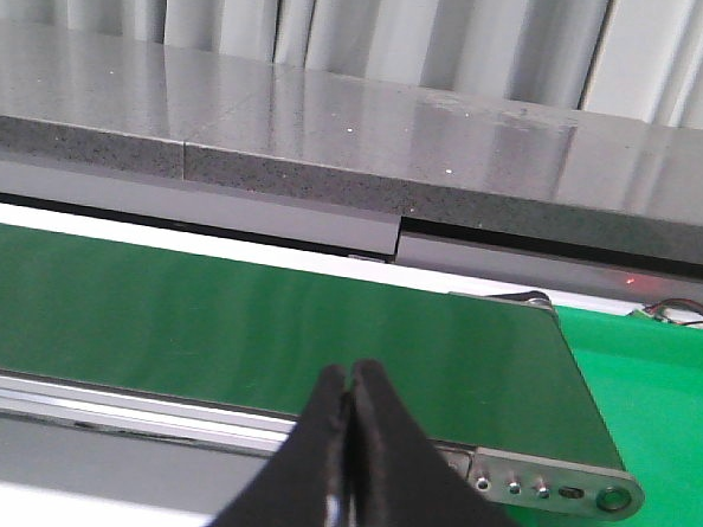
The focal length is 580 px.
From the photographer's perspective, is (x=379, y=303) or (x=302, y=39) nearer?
(x=379, y=303)

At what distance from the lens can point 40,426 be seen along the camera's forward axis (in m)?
0.33

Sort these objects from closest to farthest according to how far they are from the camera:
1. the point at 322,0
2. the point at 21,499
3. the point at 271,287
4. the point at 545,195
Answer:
the point at 21,499 < the point at 271,287 < the point at 545,195 < the point at 322,0

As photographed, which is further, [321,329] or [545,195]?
[545,195]

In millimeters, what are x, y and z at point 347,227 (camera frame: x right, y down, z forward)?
(-4, -36, 595)

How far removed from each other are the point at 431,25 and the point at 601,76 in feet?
1.06

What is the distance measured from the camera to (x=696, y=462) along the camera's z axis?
0.39 m

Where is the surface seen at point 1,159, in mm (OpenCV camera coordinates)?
(-355, -106, 591)

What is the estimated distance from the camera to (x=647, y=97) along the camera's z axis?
1.06 metres

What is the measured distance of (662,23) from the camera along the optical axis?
3.293 ft

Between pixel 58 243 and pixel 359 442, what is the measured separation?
370 millimetres

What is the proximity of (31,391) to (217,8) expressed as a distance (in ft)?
3.15

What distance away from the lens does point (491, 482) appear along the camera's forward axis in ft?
0.92

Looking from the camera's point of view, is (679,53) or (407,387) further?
(679,53)

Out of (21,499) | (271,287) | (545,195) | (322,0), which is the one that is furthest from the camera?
(322,0)

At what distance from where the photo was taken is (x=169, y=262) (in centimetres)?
39.5

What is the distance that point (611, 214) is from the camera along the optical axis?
551 mm

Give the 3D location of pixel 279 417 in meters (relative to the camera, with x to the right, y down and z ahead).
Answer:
(-0.034, 0.074, 0.281)

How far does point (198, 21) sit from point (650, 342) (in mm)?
953

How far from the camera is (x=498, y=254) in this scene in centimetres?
59.5

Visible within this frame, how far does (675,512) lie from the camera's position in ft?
1.14

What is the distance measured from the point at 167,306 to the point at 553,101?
0.94 m

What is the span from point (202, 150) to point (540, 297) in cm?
33.5
